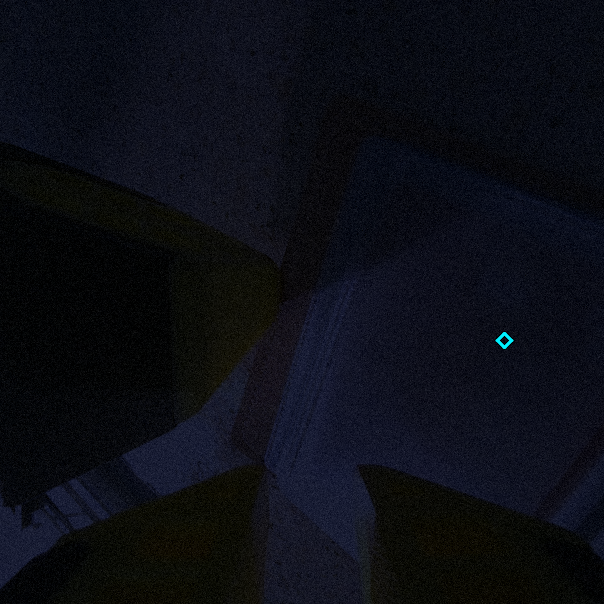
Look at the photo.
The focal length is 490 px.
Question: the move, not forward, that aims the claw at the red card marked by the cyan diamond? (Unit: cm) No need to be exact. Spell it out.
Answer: right three centimetres, then up three centimetres

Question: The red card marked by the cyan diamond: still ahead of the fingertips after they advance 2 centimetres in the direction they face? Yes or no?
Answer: no

